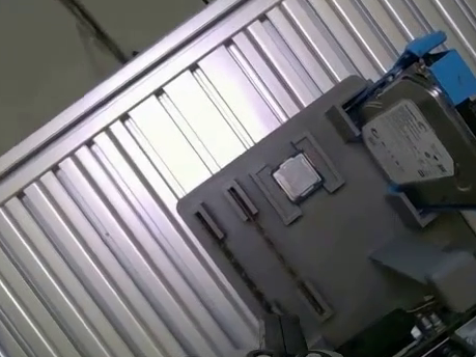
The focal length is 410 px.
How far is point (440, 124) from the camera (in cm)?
24.2
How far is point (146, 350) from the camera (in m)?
0.377
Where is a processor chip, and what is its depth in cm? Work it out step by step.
Position in the image: (295, 175)
Endpoints: (285, 161), (309, 193)
Span in pixels = √((309 − 285)² + (193 − 161)²) = 40 px
Physical span ≈ 3.5 cm
Depth = focal length × physical span / span in pixels = 410 × 3.5 / 40 = 35.9 cm
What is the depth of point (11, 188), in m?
0.374
